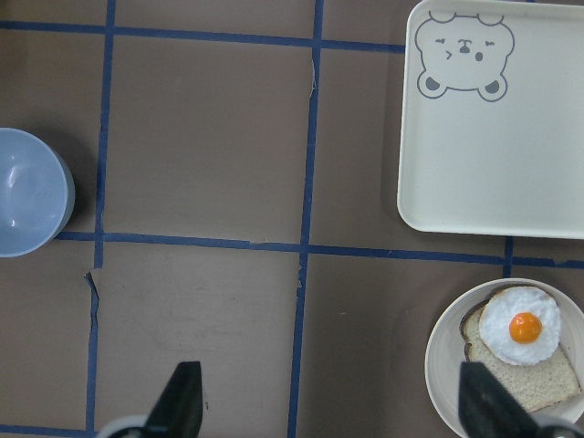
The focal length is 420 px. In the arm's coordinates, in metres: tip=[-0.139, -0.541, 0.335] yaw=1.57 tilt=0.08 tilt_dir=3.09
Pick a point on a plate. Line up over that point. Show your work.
Plate: at (444, 350)
Going straight down, the gripper lands at: (304, 262)
Gap right in the image ~ 0.163 m
Gap up in the image ~ -0.107 m
Image right, in the arm's axes = (cos(yaw), sin(yaw)) = (cos(1.57), sin(1.57)) = (0.001, 1.000)
Image up, in the arm's axes = (-sin(yaw), cos(yaw)) = (-1.000, 0.001)
Move = gap right * image right + gap up * image up = 0.163 * (0.001, 1.000) + (-0.107) * (-1.000, 0.001) = (0.107, 0.163) m
New position = tip + move = (-0.139, -0.541) + (0.107, 0.163) = (-0.032, -0.378) m
Distance to move = sqrt(0.107**2 + 0.163**2) = 0.195 m
Already lined up (within 0.02 m)? 0.195 >= 0.02, so no
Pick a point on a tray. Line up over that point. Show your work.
Tray: at (491, 150)
Going straight down, the gripper lands at: (304, 262)
Gap right in the image ~ 0.221 m
Gap up in the image ~ 0.128 m
Image right, in the arm's axes = (cos(yaw), sin(yaw)) = (cos(1.57), sin(1.57)) = (0.001, 1.000)
Image up, in the arm's axes = (-sin(yaw), cos(yaw)) = (-1.000, 0.001)
Move = gap right * image right + gap up * image up = 0.221 * (0.001, 1.000) + 0.128 * (-1.000, 0.001) = (-0.128, 0.221) m
New position = tip + move = (-0.139, -0.541) + (-0.128, 0.221) = (-0.267, -0.320) m
Distance to move = sqrt((-0.128)**2 + 0.221**2) = 0.255 m
Already lined up (within 0.02 m)? 0.255 >= 0.02, so no
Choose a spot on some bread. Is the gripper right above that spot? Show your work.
Bread: at (540, 385)
Going straight down, the gripper lands at: (304, 262)
Gap right in the image ~ 0.268 m
Gap up in the image ~ -0.143 m
Image right, in the arm's axes = (cos(yaw), sin(yaw)) = (cos(1.57), sin(1.57)) = (0.001, 1.000)
Image up, in the arm's axes = (-sin(yaw), cos(yaw)) = (-1.000, 0.001)
Move = gap right * image right + gap up * image up = 0.268 * (0.001, 1.000) + (-0.143) * (-1.000, 0.001) = (0.143, 0.268) m
New position = tip + move = (-0.139, -0.541) + (0.143, 0.268) = (0.004, -0.273) m
Distance to move = sqrt(0.143**2 + 0.268**2) = 0.304 m
Lined up (within 0.02 m)? 0.304 >= 0.02, so no
